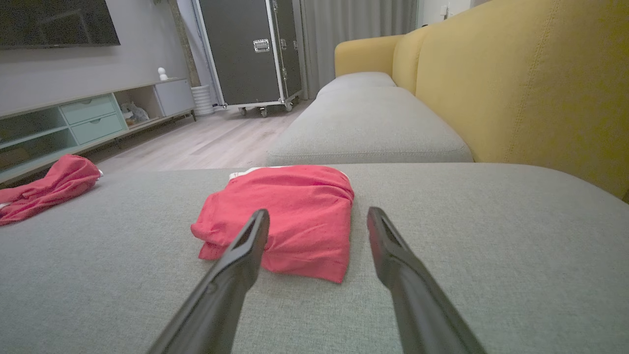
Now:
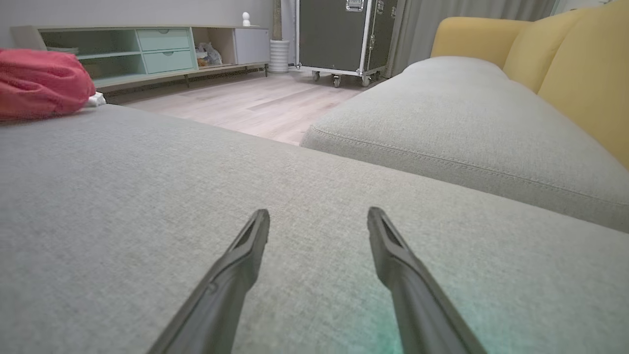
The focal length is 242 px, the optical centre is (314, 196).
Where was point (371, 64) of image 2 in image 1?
[289, 92]
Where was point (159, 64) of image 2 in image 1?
[88, 133]
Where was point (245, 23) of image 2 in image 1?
[163, 77]
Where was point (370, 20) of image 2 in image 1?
[278, 57]
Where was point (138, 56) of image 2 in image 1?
[66, 130]
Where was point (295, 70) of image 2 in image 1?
[220, 109]
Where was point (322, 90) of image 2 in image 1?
[253, 122]
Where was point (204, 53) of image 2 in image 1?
[129, 113]
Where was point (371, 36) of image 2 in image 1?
[283, 69]
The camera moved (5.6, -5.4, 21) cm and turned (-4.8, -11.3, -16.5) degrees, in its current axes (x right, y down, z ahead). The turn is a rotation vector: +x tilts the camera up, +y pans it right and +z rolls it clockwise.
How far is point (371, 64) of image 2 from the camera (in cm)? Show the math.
Match in image 1: (289, 92)
Lens distortion: small
Without the rotation = (289, 92) rotated by (4.8, 11.3, 16.5) degrees = (372, 70)
Disparity in y = 70 - 64 = 6 px, too small to triangulate
Depth by eye ≈ 241.1 cm
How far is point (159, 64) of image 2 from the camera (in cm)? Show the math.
Match in image 1: (88, 133)
Lens distortion: too large to triangulate
Depth by eye ≈ 179.5 cm
